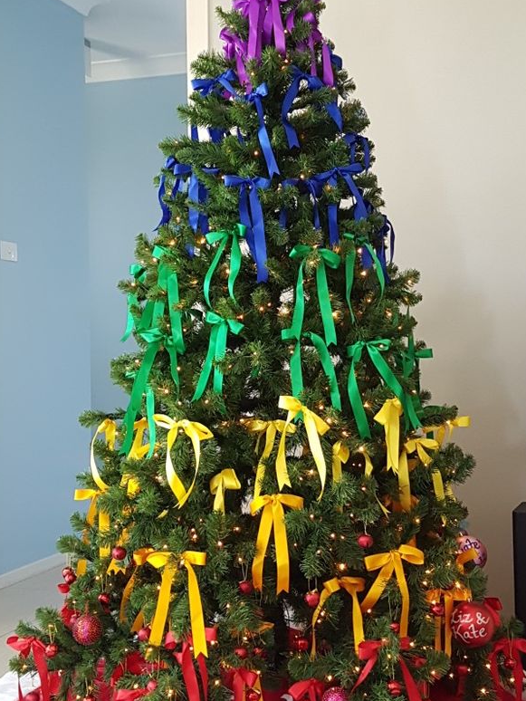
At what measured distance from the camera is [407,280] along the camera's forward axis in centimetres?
218

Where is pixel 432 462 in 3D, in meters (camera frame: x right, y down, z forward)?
(0.39, 0.26, 2.10)

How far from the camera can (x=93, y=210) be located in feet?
19.3

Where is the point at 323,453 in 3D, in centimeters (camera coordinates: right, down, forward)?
(12, 21, 189)

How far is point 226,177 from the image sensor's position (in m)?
1.98

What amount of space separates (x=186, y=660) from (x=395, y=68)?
6.48 ft

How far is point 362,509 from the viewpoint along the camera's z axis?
74.7 inches

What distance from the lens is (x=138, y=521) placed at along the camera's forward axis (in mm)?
1959

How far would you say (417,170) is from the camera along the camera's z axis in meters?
2.92

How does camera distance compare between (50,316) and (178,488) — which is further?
(50,316)

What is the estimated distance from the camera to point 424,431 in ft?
7.29

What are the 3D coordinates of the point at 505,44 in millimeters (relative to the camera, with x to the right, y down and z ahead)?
(741, -933, 2847)

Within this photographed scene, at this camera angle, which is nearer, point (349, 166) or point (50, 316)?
point (349, 166)

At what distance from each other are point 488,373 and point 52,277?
2.10 metres

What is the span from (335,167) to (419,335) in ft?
3.37

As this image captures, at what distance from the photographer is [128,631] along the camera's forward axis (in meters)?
2.00

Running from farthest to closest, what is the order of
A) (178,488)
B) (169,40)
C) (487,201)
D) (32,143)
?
(169,40) > (32,143) > (487,201) > (178,488)

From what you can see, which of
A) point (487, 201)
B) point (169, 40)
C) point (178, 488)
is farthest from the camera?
point (169, 40)

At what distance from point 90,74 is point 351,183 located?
14.3 feet

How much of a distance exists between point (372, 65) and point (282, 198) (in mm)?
1192

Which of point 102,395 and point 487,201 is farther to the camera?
point 102,395

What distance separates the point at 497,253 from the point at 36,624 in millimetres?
2020

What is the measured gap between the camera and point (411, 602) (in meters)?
1.95
